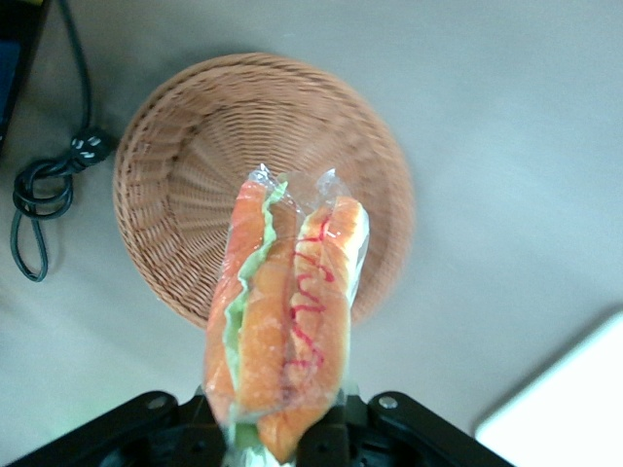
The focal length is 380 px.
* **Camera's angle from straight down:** 21 deg
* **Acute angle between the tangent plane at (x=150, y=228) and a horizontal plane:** 59 deg
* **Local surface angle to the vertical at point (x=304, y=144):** 88 deg
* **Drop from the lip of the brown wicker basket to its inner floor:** 47 mm
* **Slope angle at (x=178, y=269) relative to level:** 56 deg
